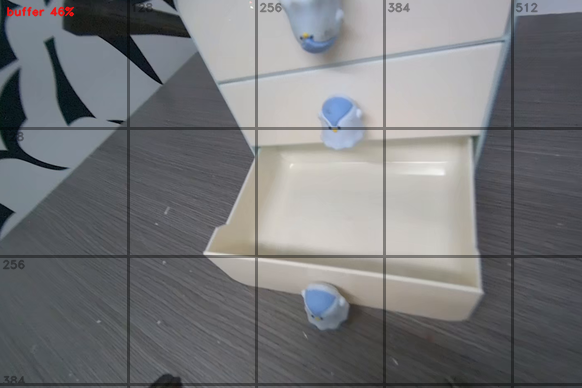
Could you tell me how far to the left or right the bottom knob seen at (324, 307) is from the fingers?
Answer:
My estimate is 0.005 meters to the right.
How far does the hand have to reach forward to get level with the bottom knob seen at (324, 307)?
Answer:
0.066 meters from the fingertips.
